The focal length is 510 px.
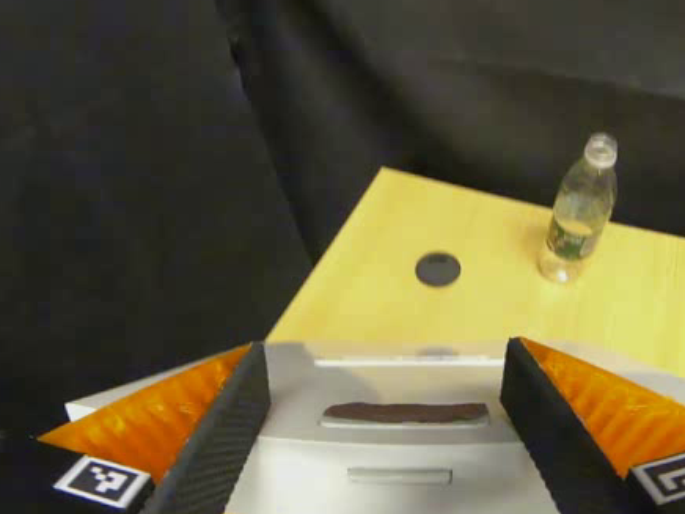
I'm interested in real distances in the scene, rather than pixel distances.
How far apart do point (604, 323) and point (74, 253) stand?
27.85 inches

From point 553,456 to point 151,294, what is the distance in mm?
826

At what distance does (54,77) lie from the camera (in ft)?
1.68

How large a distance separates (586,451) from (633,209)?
2.058 feet

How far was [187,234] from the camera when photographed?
823 millimetres

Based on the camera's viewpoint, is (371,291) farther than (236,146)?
No

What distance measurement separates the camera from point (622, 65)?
449 millimetres

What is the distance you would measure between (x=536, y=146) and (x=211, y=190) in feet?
1.69

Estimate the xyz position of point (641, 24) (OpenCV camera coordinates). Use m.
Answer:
(0.316, -0.262, 0.403)

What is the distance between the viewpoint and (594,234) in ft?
1.41

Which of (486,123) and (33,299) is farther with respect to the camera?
(33,299)

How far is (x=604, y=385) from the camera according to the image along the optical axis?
120 mm

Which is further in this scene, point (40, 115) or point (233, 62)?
point (233, 62)

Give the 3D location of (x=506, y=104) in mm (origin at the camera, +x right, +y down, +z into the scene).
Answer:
(195, -200, 544)

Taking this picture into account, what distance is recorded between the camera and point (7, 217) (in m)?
0.58

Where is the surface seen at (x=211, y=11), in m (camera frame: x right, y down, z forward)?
(-0.191, -0.367, 0.593)

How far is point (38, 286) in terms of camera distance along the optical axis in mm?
674

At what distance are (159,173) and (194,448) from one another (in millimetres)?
684

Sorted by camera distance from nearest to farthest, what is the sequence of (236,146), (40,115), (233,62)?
(40,115) → (233,62) → (236,146)

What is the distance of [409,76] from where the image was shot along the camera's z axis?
1.843 ft

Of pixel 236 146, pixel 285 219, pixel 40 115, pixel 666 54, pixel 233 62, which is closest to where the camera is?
pixel 666 54

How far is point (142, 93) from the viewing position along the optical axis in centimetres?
61.2

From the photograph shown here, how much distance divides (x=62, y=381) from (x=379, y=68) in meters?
0.80
